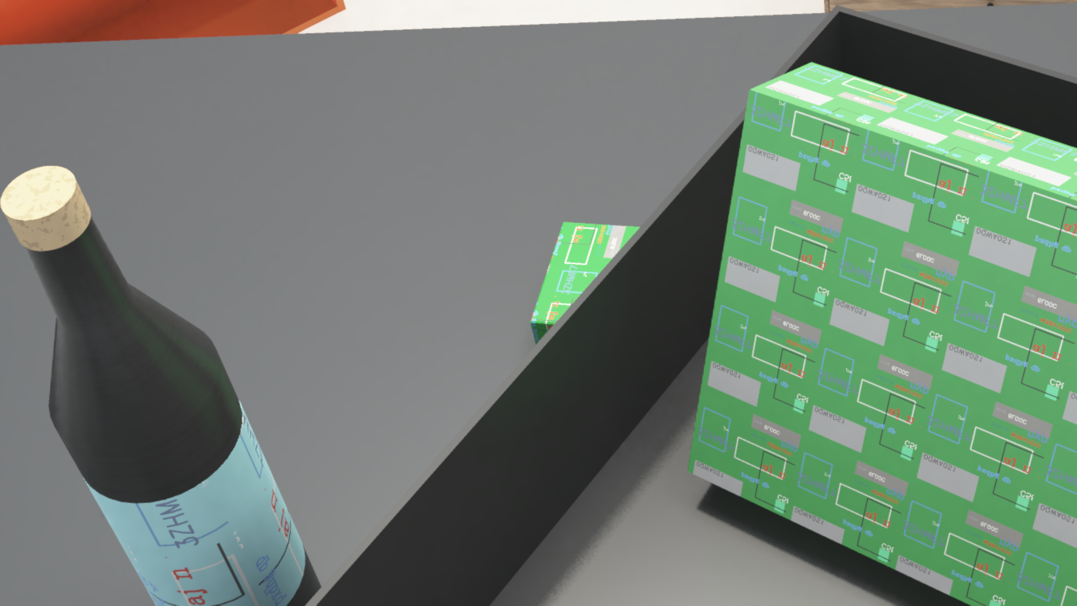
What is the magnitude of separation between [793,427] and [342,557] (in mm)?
247

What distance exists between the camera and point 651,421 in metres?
0.96

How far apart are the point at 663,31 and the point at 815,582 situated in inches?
17.35

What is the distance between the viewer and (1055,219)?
739 mm

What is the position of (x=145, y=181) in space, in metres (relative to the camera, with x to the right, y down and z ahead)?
(-0.253, -0.078, 1.163)

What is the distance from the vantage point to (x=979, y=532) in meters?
0.81

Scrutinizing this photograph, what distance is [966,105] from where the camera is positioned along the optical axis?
966 mm

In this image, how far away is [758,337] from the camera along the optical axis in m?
0.85

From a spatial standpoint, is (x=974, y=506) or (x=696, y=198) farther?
(x=696, y=198)

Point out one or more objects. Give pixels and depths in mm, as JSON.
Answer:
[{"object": "bottle", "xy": [154, 421], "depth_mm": 755}]

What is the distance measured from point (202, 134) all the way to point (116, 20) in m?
1.80

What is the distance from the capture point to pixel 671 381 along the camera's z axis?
97.1cm

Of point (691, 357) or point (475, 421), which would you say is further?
point (691, 357)

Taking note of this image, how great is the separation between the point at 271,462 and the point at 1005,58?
1.457 ft

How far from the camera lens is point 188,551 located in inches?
31.93

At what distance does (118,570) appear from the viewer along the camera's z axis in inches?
37.49

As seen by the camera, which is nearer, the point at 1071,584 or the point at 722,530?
the point at 1071,584

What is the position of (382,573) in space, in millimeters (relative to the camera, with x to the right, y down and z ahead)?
(-69, 120, 802)
